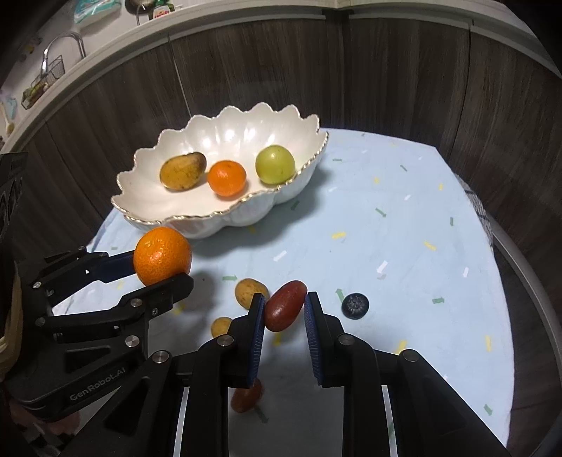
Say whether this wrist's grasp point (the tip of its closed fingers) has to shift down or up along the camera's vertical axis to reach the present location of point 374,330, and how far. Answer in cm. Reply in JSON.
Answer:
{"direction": "down", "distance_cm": 3.1}

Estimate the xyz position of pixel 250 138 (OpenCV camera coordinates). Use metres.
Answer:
(-0.054, -0.174, 0.327)

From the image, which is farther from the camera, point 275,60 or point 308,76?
point 308,76

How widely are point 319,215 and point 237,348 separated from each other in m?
0.181

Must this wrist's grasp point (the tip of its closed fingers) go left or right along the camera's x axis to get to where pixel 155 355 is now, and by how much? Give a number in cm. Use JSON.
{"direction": "left", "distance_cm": 4.9}

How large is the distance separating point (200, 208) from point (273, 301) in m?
0.184

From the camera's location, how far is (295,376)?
0.135m

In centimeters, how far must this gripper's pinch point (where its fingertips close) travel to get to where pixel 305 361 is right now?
5.4

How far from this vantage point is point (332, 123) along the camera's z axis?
594 millimetres

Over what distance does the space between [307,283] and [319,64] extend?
1.911 ft

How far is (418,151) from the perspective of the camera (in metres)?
0.295

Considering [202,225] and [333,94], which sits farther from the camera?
[333,94]

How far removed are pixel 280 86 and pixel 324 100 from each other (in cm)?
14.7

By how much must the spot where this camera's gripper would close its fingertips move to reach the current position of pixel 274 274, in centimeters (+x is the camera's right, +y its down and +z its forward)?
(-0.9, -0.8, 6.4)

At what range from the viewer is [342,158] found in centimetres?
29.9

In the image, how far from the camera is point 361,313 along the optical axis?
0.152 meters

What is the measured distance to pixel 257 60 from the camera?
38.6cm

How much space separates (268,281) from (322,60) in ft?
1.947

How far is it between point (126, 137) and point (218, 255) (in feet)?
1.558

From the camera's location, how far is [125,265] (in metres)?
0.130

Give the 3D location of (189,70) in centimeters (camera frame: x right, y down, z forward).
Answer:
(-21.9, -40.2, 34.8)

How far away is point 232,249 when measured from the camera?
0.714ft

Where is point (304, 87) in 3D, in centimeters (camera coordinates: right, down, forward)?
(5.8, -42.5, 48.1)

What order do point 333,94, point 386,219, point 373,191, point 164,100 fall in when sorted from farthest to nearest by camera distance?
point 333,94, point 164,100, point 373,191, point 386,219

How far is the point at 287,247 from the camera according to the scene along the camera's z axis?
21.1 centimetres

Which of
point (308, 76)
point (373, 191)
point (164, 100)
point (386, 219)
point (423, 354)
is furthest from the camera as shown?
point (308, 76)

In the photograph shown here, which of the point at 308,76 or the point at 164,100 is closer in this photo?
the point at 164,100
